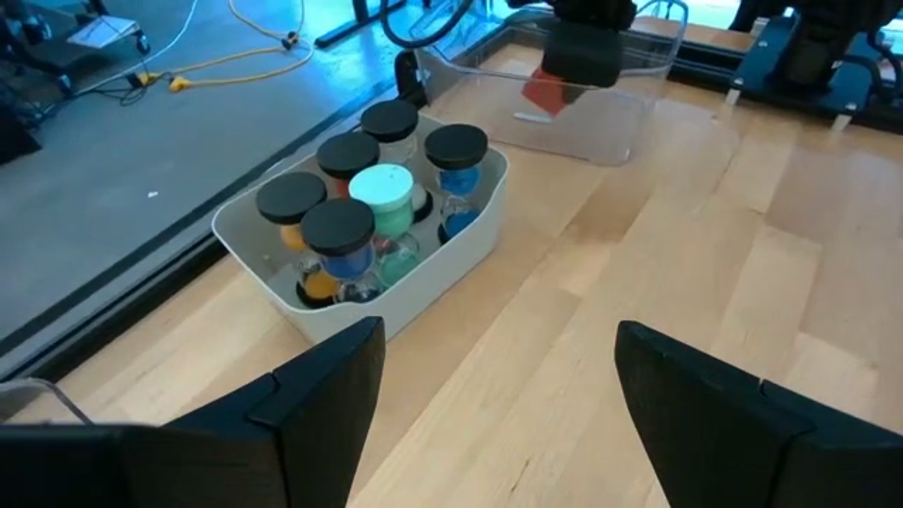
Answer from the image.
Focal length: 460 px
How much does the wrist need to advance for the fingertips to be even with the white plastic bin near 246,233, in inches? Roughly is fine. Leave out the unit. 9
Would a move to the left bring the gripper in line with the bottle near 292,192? Yes
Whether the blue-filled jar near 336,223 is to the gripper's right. No
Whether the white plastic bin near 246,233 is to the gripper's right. No
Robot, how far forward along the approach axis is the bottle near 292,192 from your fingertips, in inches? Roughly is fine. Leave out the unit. 8
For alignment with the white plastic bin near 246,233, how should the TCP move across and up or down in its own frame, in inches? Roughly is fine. left: 7 / down: 2
